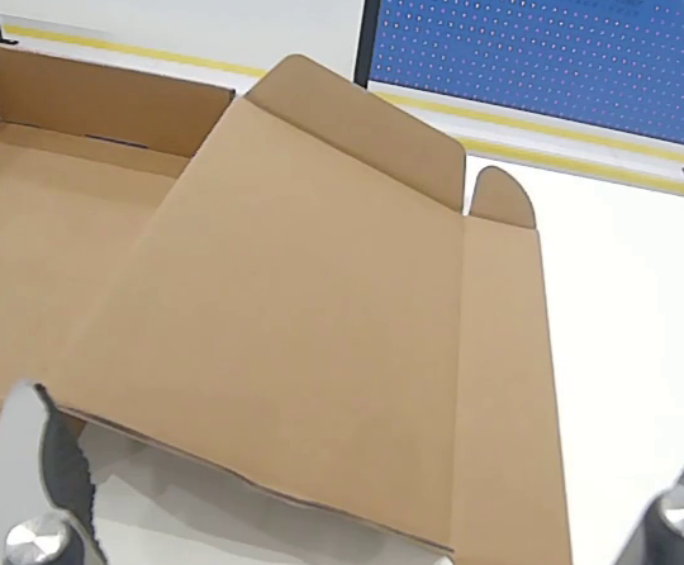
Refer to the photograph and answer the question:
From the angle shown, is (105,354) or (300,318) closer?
(105,354)

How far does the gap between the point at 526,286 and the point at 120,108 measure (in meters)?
0.35

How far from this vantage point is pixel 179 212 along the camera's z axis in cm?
36.5

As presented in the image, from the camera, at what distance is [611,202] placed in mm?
568

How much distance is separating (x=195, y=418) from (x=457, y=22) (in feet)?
7.61

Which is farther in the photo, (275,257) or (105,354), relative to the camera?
(275,257)

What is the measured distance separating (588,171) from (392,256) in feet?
7.06

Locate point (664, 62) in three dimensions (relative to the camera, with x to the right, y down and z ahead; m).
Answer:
(1.192, -0.809, 2.252)

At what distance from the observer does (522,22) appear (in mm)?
2263

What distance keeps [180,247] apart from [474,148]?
209.8 centimetres

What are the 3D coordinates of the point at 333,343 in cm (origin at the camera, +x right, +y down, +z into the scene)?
(-0.3, 3.5, 33.8)

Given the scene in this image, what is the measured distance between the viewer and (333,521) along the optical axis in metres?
0.30

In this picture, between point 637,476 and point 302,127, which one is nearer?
point 637,476

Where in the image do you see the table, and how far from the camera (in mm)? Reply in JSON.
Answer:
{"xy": [650, 318], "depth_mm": 448}

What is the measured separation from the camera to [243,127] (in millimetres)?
456

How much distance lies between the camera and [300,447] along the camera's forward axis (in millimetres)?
279

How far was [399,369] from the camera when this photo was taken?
1.134ft

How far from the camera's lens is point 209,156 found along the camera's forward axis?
415mm
